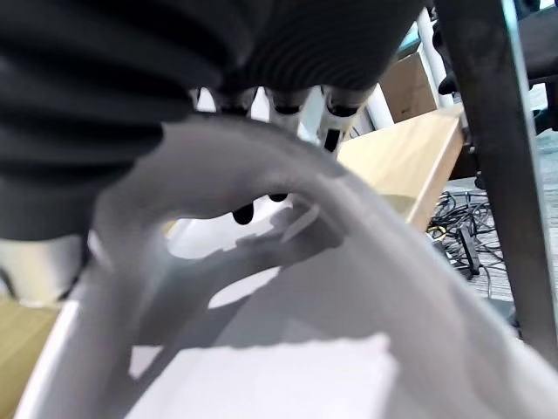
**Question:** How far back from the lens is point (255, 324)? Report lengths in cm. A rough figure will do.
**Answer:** ~10 cm

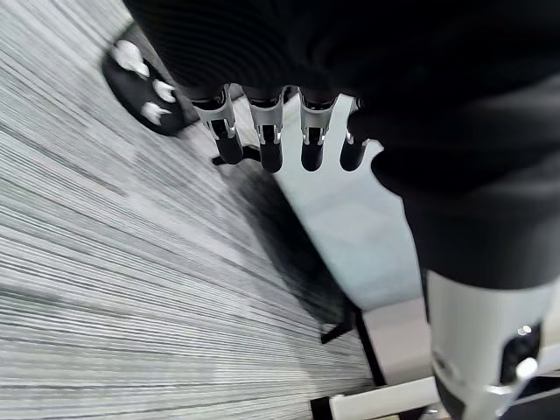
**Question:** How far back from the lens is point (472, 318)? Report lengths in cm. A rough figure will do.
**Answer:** ~7 cm

